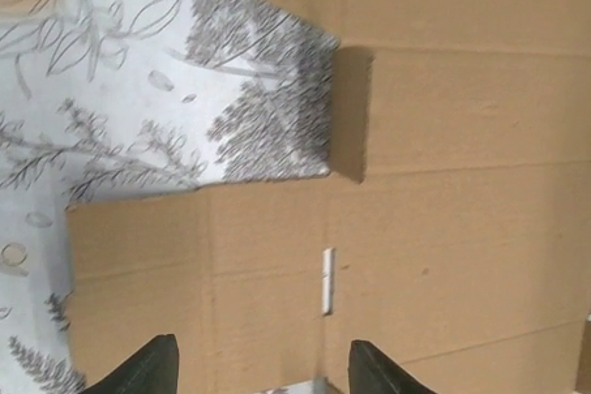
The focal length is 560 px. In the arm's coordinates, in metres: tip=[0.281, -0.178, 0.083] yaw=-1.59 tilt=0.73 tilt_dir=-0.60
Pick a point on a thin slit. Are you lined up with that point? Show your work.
Thin slit: at (326, 281)
Spot straight below the gripper: (181, 277)
Error right in the image: about 0.064 m
Error up in the image: about -0.009 m
Image right, in the arm's axes = (cos(yaw), sin(yaw)) = (cos(-1.59), sin(-1.59)) = (-0.019, -1.000)
Image up, in the arm's axes = (-sin(yaw), cos(yaw)) = (1.000, -0.019)
Move = error right * image right + error up * image up = 0.064 * (-0.019, -1.000) + (-0.009) * (1.000, -0.019) = (-0.010, -0.064) m
Goal = tip + move = (0.281, -0.178) + (-0.010, -0.064) = (0.271, -0.242) m
Distance to move = sqrt((-0.010)^2 + (-0.064)^2) = 0.065 m
Lined up (within 0.02 m)? 0.065 >= 0.02, so no
